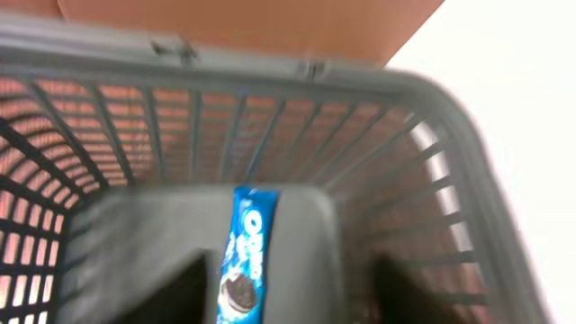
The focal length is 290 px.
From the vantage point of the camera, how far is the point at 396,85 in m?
0.255

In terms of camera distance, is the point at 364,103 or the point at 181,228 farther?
the point at 181,228

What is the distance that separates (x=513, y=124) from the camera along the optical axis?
45.2cm

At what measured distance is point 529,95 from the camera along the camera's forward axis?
429mm

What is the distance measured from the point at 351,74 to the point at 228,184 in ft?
0.817

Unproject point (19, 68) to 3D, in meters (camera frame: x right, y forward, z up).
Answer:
(-0.177, 0.190, 0.061)

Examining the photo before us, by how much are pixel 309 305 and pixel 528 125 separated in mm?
416

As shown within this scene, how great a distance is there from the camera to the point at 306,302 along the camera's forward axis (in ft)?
1.297

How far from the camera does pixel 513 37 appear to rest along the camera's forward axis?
44.7 cm

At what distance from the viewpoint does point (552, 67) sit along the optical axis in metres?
0.403

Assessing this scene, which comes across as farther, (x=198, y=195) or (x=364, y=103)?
(x=198, y=195)

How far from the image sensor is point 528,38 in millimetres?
428

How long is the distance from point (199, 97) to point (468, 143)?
0.226m

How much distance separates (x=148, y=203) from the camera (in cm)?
37.8

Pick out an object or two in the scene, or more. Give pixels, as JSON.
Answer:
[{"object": "Oreo pack", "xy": [245, 256]}]

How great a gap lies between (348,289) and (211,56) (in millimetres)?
333

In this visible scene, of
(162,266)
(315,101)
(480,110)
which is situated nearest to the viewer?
(315,101)

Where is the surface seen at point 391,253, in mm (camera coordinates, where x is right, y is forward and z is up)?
(111, 318, -99)
